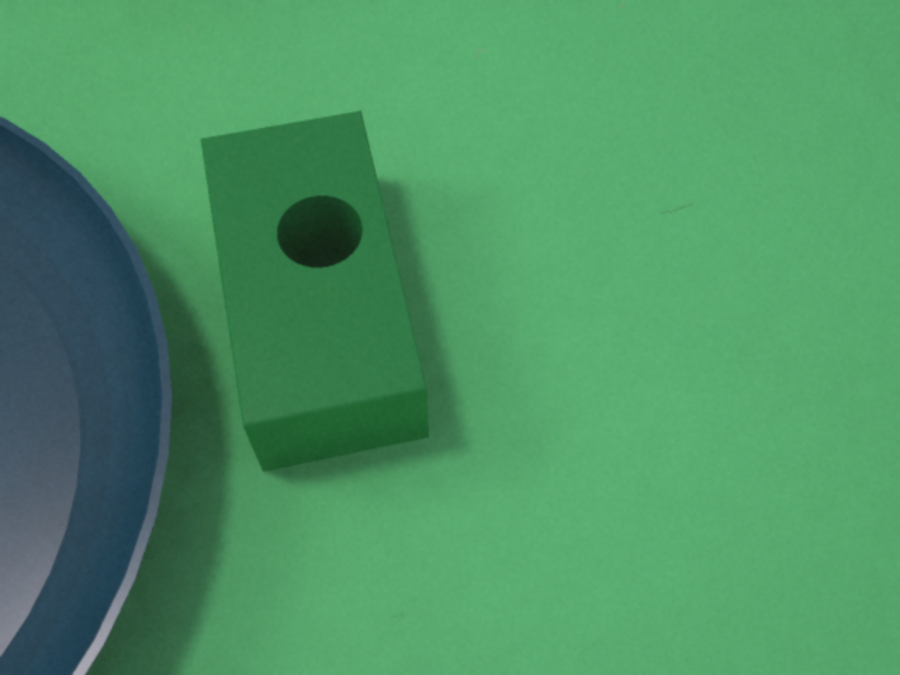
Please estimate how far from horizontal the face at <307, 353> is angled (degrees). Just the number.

0

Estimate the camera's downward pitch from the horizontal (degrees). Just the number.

63

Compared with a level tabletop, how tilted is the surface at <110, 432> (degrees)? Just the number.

31

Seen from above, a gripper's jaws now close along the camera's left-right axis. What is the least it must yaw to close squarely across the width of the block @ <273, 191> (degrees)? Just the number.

13

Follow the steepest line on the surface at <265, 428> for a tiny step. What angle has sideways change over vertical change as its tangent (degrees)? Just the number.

1

